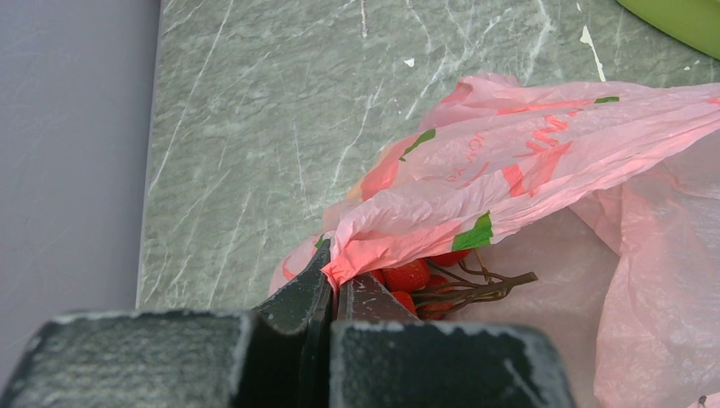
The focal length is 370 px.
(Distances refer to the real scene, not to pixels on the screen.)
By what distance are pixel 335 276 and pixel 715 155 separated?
304 mm

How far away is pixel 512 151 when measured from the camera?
6.36 inches

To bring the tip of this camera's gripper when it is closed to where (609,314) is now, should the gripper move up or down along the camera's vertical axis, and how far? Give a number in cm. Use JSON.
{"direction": "down", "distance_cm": 5.6}

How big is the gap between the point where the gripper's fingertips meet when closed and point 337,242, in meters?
0.032

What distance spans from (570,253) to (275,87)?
1.158 feet

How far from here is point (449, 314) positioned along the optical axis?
31.0 centimetres

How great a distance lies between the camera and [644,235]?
25.6 centimetres

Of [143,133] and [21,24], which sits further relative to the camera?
[143,133]

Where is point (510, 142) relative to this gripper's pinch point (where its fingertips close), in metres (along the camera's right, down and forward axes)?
(0.077, -0.048, 0.022)

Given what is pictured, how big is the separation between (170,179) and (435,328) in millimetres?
458

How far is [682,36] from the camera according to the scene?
0.334 m

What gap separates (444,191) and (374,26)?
1.169 ft

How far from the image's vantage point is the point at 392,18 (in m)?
0.423

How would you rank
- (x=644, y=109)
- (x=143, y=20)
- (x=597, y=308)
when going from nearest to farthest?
(x=644, y=109), (x=597, y=308), (x=143, y=20)

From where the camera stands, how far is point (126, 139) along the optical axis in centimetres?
45.7

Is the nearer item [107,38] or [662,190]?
[662,190]

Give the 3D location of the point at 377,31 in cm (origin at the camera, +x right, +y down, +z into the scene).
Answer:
(2.1, -20.3, 42.3)

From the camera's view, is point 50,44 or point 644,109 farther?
point 50,44

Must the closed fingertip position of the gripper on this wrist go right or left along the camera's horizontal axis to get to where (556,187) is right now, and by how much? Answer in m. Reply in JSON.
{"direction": "right", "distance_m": 0.080}

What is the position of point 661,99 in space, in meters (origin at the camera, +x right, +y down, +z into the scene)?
(0.134, -0.048, 0.161)

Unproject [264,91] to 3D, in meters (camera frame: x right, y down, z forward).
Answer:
(-0.112, -0.136, 0.433)

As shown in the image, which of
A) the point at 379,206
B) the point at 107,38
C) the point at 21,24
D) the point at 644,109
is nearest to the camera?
the point at 379,206

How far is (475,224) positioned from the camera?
0.122m

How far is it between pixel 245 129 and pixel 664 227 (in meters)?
0.399

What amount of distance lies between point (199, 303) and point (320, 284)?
330 millimetres

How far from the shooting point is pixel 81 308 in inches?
14.39

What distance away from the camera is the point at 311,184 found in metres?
0.387
